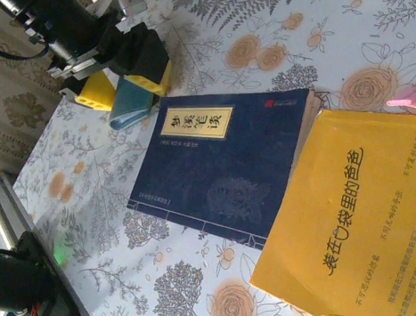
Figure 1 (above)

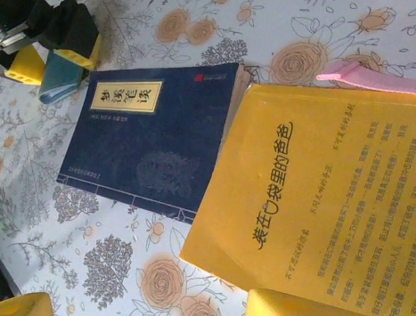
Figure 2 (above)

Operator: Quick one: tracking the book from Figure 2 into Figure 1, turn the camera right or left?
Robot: right
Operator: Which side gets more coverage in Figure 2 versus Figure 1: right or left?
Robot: right
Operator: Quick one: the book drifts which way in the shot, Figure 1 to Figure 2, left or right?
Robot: left
